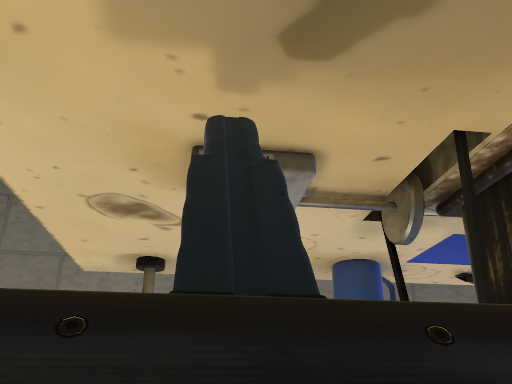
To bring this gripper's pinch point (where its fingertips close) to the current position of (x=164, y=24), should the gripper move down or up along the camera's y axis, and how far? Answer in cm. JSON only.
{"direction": "up", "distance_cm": 5.3}

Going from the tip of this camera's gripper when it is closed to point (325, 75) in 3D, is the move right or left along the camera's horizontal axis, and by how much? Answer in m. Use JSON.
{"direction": "right", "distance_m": 0.048}

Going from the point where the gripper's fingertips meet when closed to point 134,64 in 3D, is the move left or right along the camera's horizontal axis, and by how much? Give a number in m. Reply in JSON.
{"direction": "left", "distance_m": 0.050}

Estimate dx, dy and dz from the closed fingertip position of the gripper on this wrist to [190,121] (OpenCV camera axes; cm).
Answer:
(-2.8, -2.1, 7.7)

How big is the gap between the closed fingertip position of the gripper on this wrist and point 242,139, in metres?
0.031

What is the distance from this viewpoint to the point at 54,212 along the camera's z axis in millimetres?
432

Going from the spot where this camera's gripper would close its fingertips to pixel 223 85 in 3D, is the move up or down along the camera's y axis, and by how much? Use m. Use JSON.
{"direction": "up", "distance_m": 0.035}

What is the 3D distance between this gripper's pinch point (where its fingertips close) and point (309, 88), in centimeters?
7.0

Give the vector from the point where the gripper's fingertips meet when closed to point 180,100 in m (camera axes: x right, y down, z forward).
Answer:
(-0.031, -0.030, 0.057)

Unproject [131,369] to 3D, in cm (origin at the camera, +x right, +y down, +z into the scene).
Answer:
(-1.7, 2.4, 6.4)

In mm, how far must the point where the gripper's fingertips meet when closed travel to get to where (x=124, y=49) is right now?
72

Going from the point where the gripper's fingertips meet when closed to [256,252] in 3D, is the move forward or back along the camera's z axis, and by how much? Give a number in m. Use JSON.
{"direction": "back", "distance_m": 0.095}

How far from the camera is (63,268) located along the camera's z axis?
1.694m

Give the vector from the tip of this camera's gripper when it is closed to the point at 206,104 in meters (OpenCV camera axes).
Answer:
(-0.017, -0.028, 0.060)

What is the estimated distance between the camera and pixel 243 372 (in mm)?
65

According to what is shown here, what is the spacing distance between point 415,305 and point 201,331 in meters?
0.039

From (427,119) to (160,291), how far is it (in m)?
1.553

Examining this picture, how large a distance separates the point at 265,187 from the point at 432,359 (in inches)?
3.12

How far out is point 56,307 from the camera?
0.073m

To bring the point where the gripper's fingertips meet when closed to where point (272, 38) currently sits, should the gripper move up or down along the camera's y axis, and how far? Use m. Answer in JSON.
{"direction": "up", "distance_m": 0.049}
